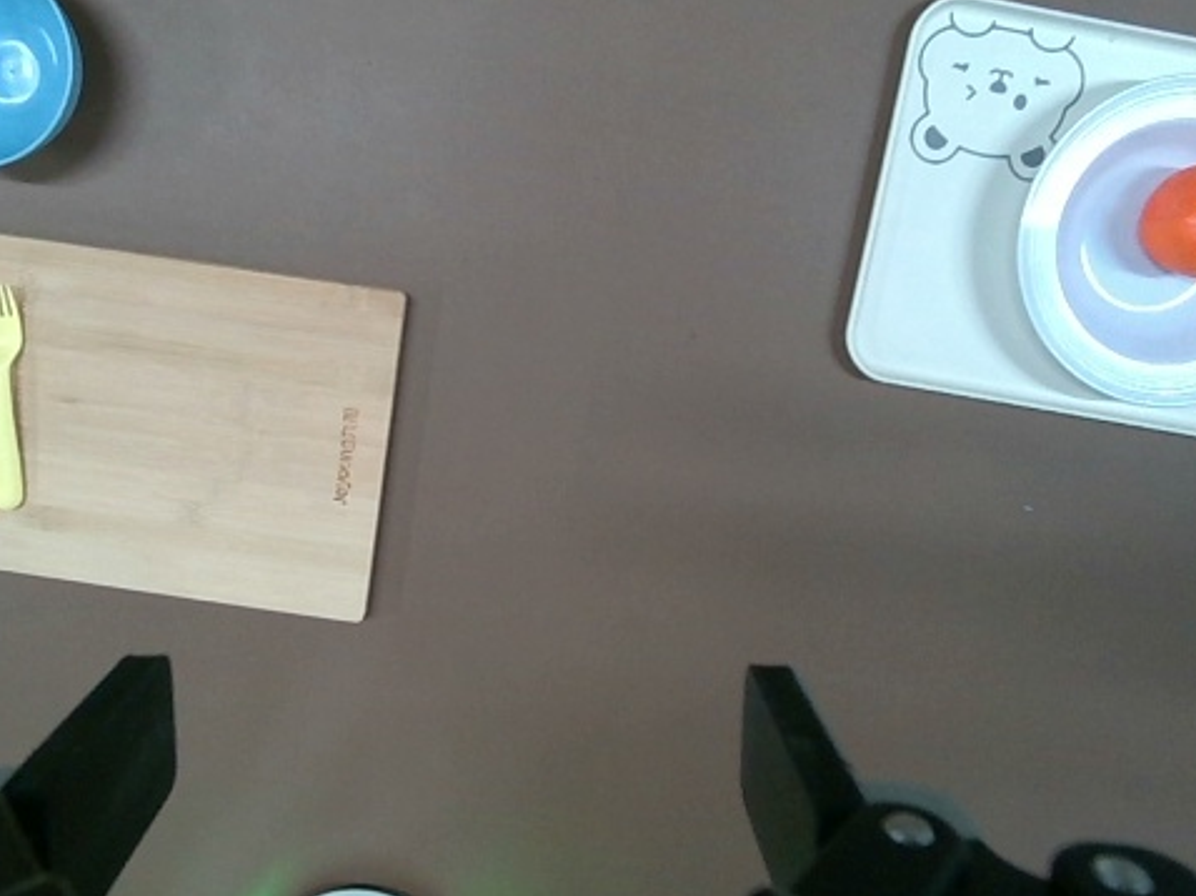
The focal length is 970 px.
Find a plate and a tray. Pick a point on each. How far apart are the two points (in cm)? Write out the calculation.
Plate: pixel (1154, 339), depth ~ 68.1 cm
Tray: pixel (999, 76), depth ~ 65.8 cm
Gap across the image ~ 21.7 cm
Depth gap = 68.1 - 65.8 = 2.3 cm
Total distance = sqrt(gap across the image**2 + depth gap**2) = sqrt(21.7**2 + 2.3**2) = 21.8 cm
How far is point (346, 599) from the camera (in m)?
0.697
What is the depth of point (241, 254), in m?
0.674
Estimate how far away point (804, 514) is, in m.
0.700
